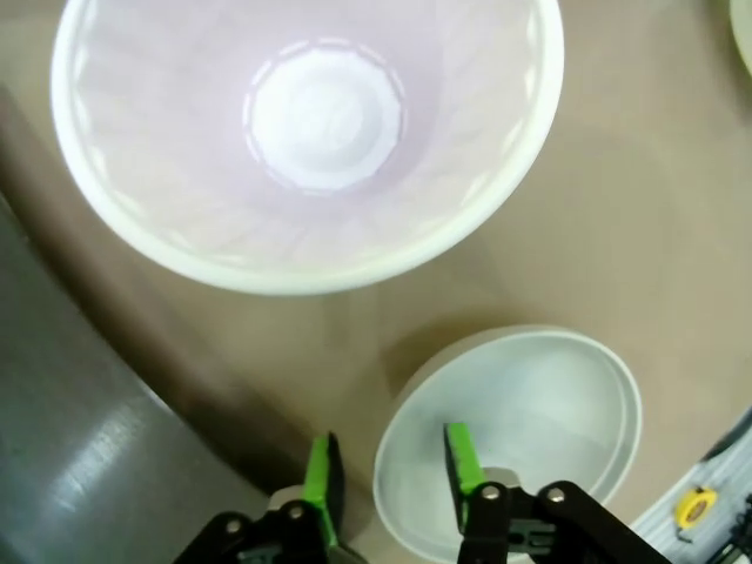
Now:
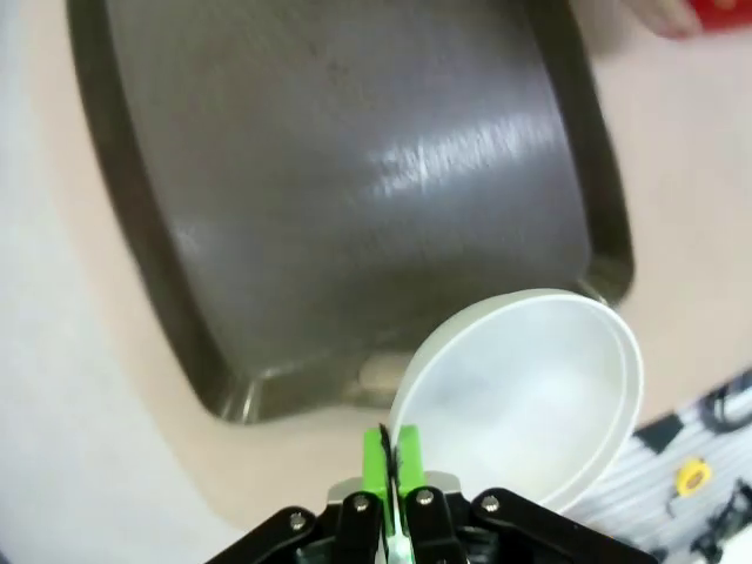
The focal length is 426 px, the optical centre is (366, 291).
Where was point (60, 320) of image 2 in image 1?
out of view
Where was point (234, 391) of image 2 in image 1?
out of view
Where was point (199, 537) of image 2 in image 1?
out of view
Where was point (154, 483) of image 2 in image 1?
out of view
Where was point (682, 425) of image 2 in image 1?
hidden
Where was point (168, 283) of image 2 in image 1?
out of view
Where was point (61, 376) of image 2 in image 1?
out of view
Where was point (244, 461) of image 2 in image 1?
out of view
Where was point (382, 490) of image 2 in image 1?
on the gripper
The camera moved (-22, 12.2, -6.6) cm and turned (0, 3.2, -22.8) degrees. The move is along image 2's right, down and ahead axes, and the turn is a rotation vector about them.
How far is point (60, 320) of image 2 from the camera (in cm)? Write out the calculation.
Match in image 1: out of view, so can't triangulate
Depth ≈ 23.7 cm
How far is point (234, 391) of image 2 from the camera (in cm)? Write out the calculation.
Match in image 1: out of view, so can't triangulate
Depth ≈ 26.5 cm
